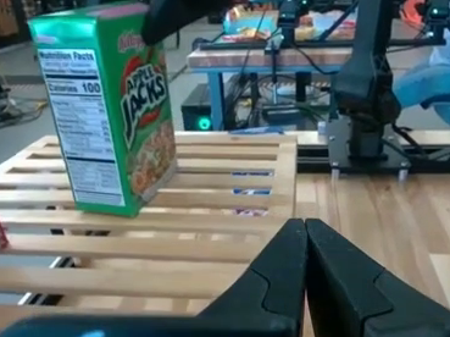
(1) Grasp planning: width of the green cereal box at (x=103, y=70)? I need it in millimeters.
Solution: 75 mm
